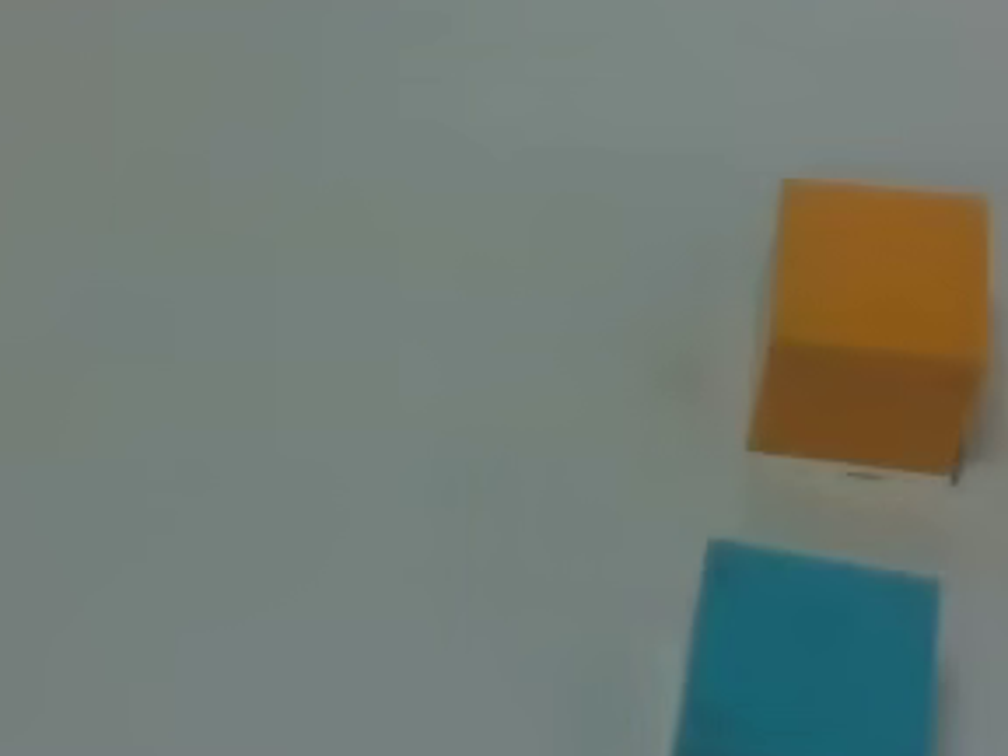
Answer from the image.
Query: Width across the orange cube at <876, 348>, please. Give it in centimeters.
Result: 4.0 cm.
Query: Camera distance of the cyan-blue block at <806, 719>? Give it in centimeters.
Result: 35.0 cm.
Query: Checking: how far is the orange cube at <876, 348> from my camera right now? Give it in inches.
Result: 15.4 in.
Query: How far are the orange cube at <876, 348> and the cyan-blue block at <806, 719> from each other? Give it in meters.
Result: 0.078 m.
